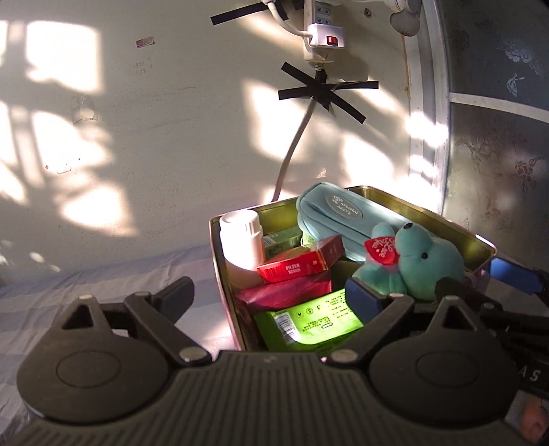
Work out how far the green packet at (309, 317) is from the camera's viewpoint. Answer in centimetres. Maybe 21.3 centimetres.
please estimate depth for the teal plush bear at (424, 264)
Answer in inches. Looks like 7.4 inches.
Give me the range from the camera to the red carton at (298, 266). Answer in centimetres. 25.8 centimetres or so.
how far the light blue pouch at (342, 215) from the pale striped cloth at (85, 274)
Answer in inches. About 18.5 inches.
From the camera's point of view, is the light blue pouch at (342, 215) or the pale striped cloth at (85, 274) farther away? I think the pale striped cloth.
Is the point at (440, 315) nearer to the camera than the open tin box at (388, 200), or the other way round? The point at (440, 315) is closer to the camera.
